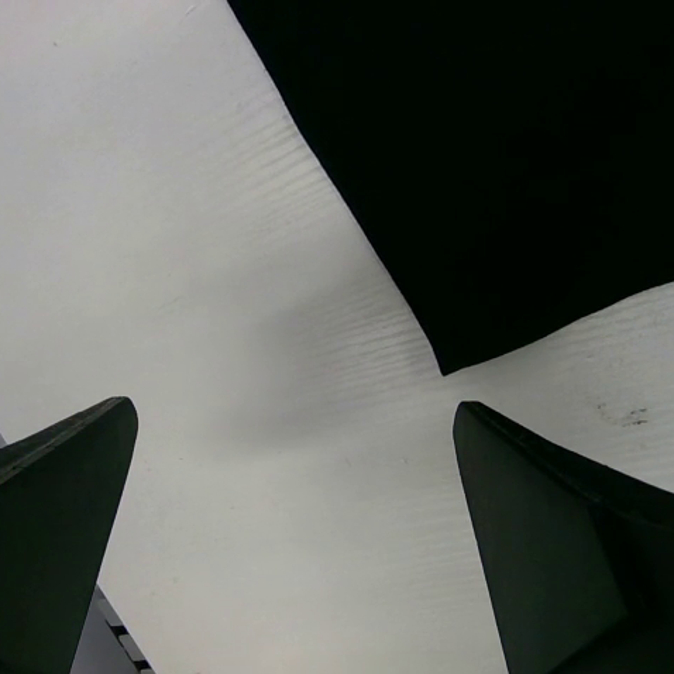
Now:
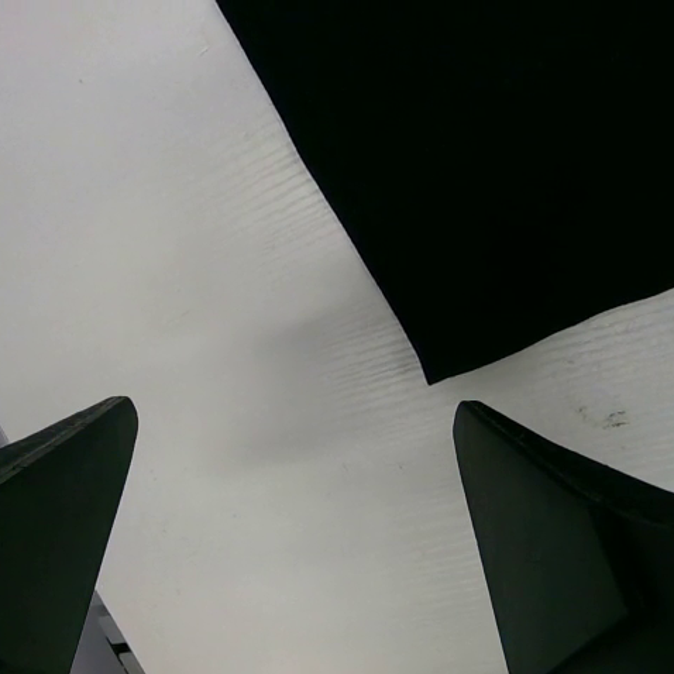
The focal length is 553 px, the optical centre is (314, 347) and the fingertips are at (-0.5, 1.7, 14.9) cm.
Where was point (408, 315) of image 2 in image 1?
[419, 304]
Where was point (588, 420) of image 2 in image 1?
[607, 418]
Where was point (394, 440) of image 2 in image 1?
[400, 434]
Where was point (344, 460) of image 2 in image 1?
[347, 453]
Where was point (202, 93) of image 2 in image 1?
[189, 59]
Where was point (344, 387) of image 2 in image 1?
[348, 378]
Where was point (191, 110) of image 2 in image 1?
[177, 78]
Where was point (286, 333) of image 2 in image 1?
[285, 320]
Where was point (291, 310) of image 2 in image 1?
[290, 297]
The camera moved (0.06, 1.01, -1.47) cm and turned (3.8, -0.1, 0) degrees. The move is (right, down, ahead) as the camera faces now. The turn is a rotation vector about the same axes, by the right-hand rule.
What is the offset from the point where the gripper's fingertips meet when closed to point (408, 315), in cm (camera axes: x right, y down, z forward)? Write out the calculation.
Match in image 1: (419, 304)
Lens distortion: small
With the camera's turn undone = (419, 304) rotated by (-3.8, 0.1, 0) degrees = (420, 341)
Shift in y = 341 - 315 = 26 px
Pixels from centre = 341 - 347 = -6 px
Depth = (focal length * move down - pixels from centre * move ahead) / shift = (553 * 1.01 - (-6) * (-1.47)) / 26 = (558.53 - 8.82) / 26 = 549.71 / 26 = 21.1 cm
Right of the camera = (x - centre x) * depth / focal length = (408 - 314) * 21.1 / 553 = 3.6 cm
Down from the camera = (y - centre y) * depth / focal length = (315 - 347) * 21.1 / 553 = -1.2 cm
From the fingertips = (right, down, depth) - fingertips = (3.6, -1.2, 21.1) - (-0.5, 1.7, 14.9) = (4.1, -2.9, 6.2) cm
Would the fingertips close on that exact spot? no
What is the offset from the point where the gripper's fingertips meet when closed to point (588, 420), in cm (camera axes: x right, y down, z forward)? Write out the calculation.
Match in image 1: (607, 418)
Lens distortion: small
With the camera's turn undone = (607, 418) rotated by (-3.8, 0.1, 0) degrees = (611, 456)
Shift in y = 456 - 420 = 36 px
Pixels from centre = 456 - 347 = 109 px
Depth = (focal length * move down - pixels from centre * move ahead) / shift = (553 * 1.01 - 109 * (-1.47)) / 36 = (558.53 - (-160.23)) / 36 = 718.76 / 36 = 20.0 cm
Right of the camera = (x - centre x) * depth / focal length = (588 - 314) * 20.0 / 553 = 9.9 cm
Down from the camera = (y - centre y) * depth / focal length = (420 - 347) * 20.0 / 553 = 2.6 cm
From the fingertips = (right, down, depth) - fingertips = (9.9, 2.6, 20.0) - (-0.5, 1.7, 14.9) = (10.4, 0.9, 5.1) cm
Would the fingertips close on that exact spot? no
